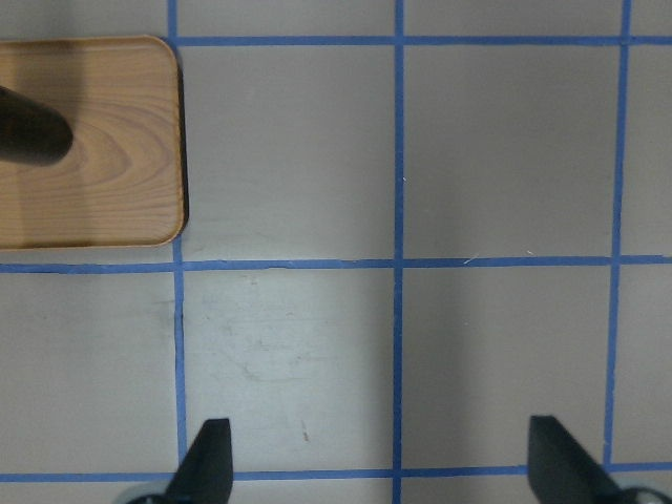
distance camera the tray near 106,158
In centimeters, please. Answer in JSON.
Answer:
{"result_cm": 51.9}
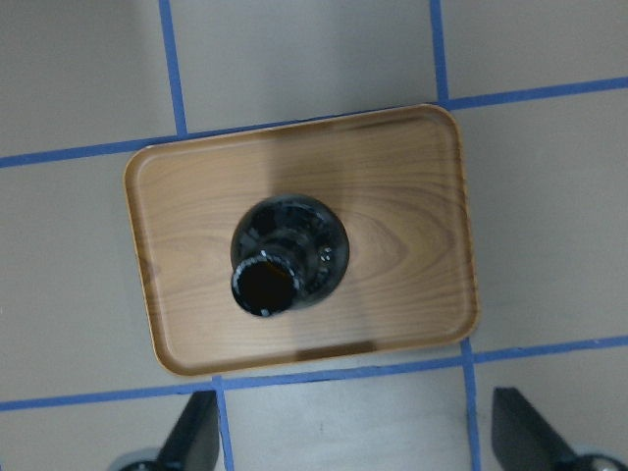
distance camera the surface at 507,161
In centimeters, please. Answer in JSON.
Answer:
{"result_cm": 42.3}
